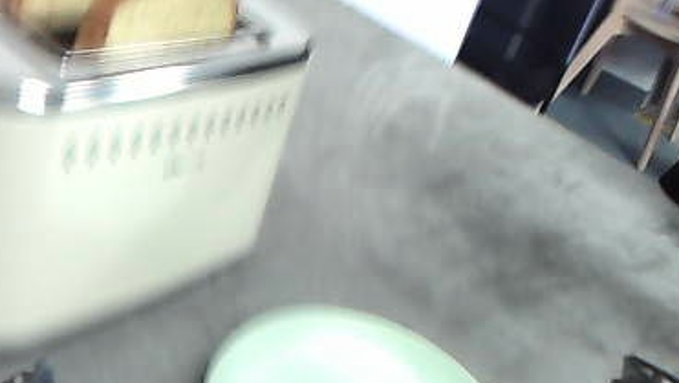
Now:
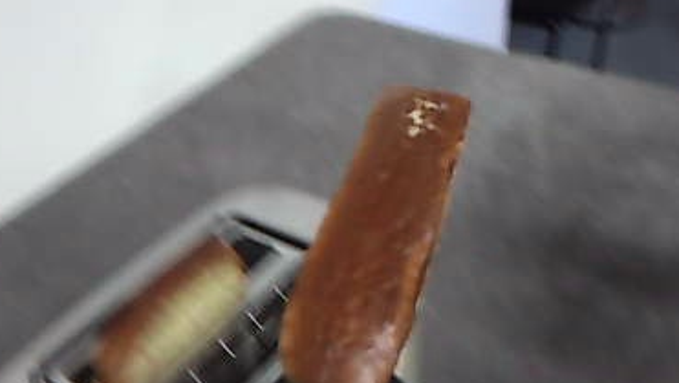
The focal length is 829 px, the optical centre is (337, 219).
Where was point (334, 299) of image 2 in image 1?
moved
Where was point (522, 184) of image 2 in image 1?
[416, 139]
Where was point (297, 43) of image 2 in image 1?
out of view
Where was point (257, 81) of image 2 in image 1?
out of view
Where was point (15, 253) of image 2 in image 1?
out of view
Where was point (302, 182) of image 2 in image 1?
hidden
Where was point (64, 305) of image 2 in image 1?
out of view
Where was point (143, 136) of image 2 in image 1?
out of view
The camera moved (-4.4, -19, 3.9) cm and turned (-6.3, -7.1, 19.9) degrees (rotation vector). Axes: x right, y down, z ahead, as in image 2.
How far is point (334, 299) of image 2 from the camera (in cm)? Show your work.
Same point in image 1: it moved, so can't triangulate
Depth by eye ≈ 11.3 cm
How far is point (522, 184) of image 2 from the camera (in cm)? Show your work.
Same point in image 1: (416, 139)
Lens distortion: small
Without the rotation = (416, 139) rotated by (6.3, 7.1, -19.9) degrees = (472, 4)
Shift in y = 4 - 184 = -180 px
Pixels from centre = 4 - 219 = -215 px
Depth = (focal length · move down - pixels from centre · move ahead) / shift = (829 · (-19) - (-215) · 3.9) / (-180) = (-15751 - (-838.5)) / (-180) = -14912.5 / (-180) = 82.8 cm
